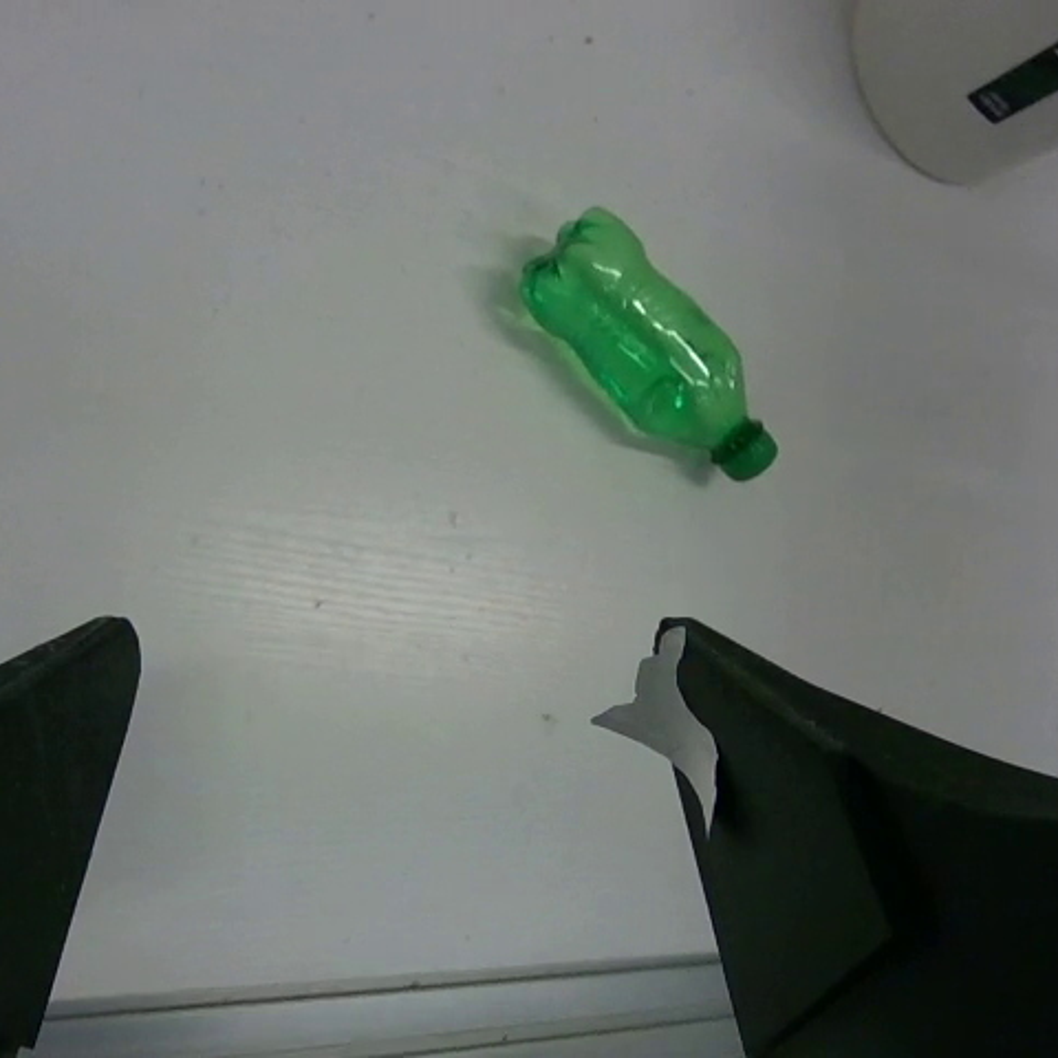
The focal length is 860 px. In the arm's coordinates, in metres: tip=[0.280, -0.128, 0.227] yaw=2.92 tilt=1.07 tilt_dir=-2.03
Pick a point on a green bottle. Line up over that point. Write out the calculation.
Green bottle: pixel (640, 340)
Where the gripper would land: (204, 649)
Offset right in the image ~ 0.198 m
Offset up in the image ~ 0.147 m
Image right, in the arm's axes = (cos(yaw), sin(yaw)) = (cos(2.92), sin(2.92)) = (-0.976, 0.220)
Image up, in the arm's axes = (-sin(yaw), cos(yaw)) = (-0.220, -0.976)
Move = offset right * image right + offset up * image up = 0.198 * (-0.976, 0.220) + 0.147 * (-0.220, -0.976) = (-0.226, -0.100) m
New position = tip + move = (0.280, -0.128) + (-0.226, -0.100) = (0.054, -0.228) m
Length of the move = sqrt((-0.226)**2 + (-0.100)**2) = 0.247 m
Lined up to begin with (within 0.02 m)? 0.247 >= 0.02, so no
